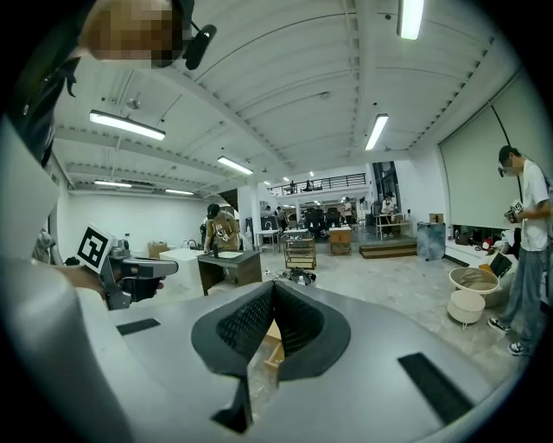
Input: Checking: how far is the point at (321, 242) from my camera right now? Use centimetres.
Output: It's 404 cm away.
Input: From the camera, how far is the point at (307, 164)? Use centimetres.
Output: 388 cm.
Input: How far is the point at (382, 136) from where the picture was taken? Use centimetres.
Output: Roughly 223 cm.
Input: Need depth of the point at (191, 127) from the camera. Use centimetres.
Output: Looks like 178 cm.
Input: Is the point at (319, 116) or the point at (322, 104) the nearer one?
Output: Going with the point at (322, 104).
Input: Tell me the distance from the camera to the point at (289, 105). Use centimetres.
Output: 163 cm from the camera.
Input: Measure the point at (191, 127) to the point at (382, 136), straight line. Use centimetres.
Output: Close to 398 cm.
